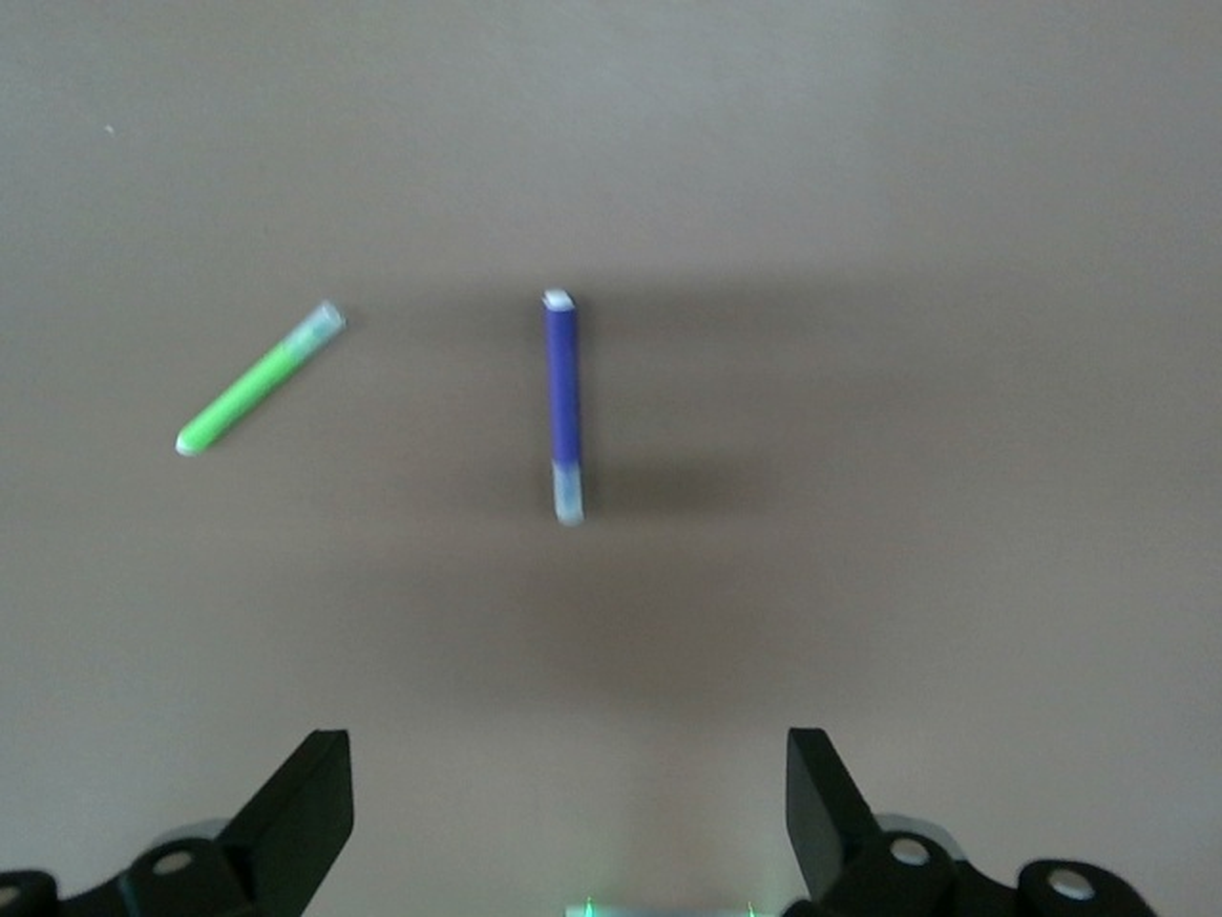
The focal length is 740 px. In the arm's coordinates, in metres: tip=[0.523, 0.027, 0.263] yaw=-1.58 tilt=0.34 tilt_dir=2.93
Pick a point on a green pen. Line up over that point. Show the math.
Green pen: at (260, 379)
Going straight down, the gripper lands at: (631, 381)
Offset right in the picture ≈ -0.209 m
Offset up in the picture ≈ 0.002 m
Picture right, in the arm's axes = (cos(yaw), sin(yaw)) = (cos(-1.58), sin(-1.58)) = (-0.009, -1.000)
Picture up, in the arm's axes = (-sin(yaw), cos(yaw)) = (1.000, -0.009)
Move = offset right × picture right + offset up × picture up = -0.209 × (-0.009, -1.000) + 0.002 × (1.000, -0.009) = (0.004, 0.209) m
New position = tip + move = (0.523, 0.027) + (0.004, 0.209) = (0.527, 0.236) m
Length of the move = √(0.004² + 0.209²) = 0.209 m
Lined up before the move (within 0.02 m)? 0.209 ≥ 0.02, so no
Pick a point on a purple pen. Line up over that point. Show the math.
Purple pen: at (562, 405)
Going straight down, the gripper lands at: (631, 381)
Offset right in the picture ≈ -0.037 m
Offset up in the picture ≈ -0.011 m
Picture right, in the arm's axes = (cos(yaw), sin(yaw)) = (cos(-1.58), sin(-1.58)) = (-0.009, -1.000)
Picture up, in the arm's axes = (-sin(yaw), cos(yaw)) = (1.000, -0.009)
Move = offset right × picture right + offset up × picture up = -0.037 × (-0.009, -1.000) + (-0.011) × (1.000, -0.009) = (-0.011, 0.037) m
New position = tip + move = (0.523, 0.027) + (-0.011, 0.037) = (0.512, 0.064) m
Length of the move = √((-0.011)² + 0.037²) = 0.039 m
Lined up before the move (within 0.02 m)? 0.039 ≥ 0.02, so no
